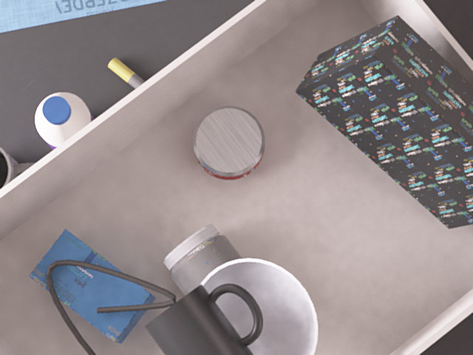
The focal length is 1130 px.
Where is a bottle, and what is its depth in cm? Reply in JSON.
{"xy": [61, 117], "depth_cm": 122.1}
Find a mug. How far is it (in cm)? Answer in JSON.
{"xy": [204, 325], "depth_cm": 115.1}
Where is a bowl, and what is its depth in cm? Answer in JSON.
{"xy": [275, 303], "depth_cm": 123.4}
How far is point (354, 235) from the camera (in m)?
1.347
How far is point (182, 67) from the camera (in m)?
1.229
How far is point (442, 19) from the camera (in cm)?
139.3
